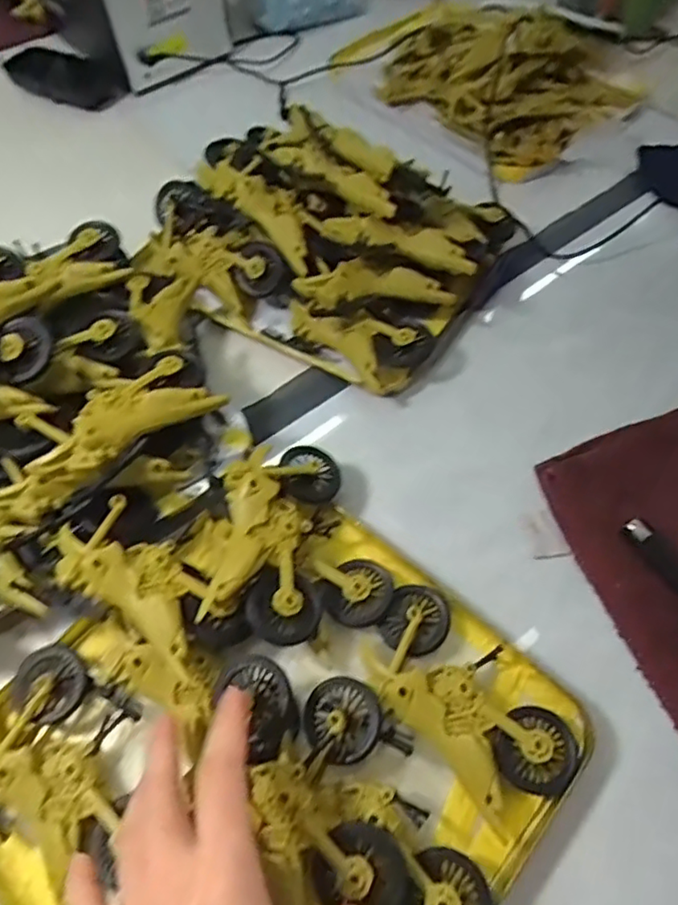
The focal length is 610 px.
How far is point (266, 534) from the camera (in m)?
0.319
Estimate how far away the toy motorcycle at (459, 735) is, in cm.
30.5
